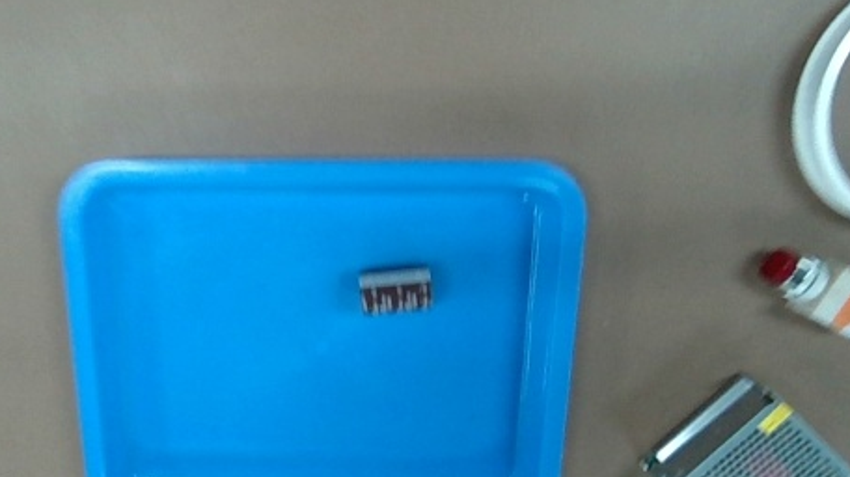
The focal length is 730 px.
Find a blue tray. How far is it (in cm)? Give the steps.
Position in the image: (250, 403)
Edge pixels: (73, 347), (571, 347)
Span in the image = 571 - 73 = 498 px
True span ~ 33.3 cm
Depth = focal length * true span / span in the image = 730 * 33.3 / 498 = 48.8 cm
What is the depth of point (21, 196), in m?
0.487
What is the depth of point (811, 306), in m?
0.474
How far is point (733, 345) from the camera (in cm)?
51.0
